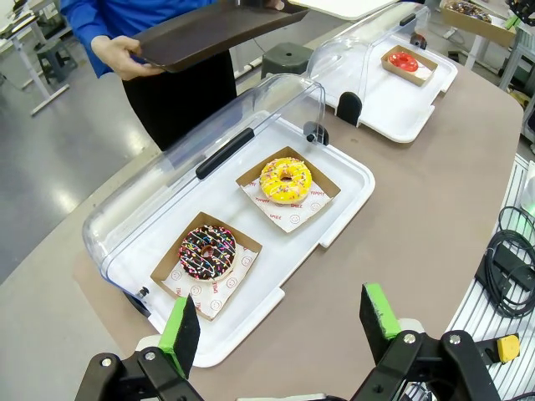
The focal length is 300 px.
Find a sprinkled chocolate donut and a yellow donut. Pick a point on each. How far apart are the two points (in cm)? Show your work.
Sprinkled chocolate donut: at (206, 252), depth ≈ 46.6 cm
Yellow donut: at (285, 177), depth ≈ 54.7 cm
Difference across the image ≈ 17.9 cm
Depth difference = 54.7 - 46.6 = 8.1 cm
Straight-line distance = √(difference across the image² + depth difference²) = √(17.9² + 8.1²) = 19.6 cm
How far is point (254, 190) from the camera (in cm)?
55.5
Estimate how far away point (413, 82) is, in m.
0.71
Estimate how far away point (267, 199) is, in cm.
54.5
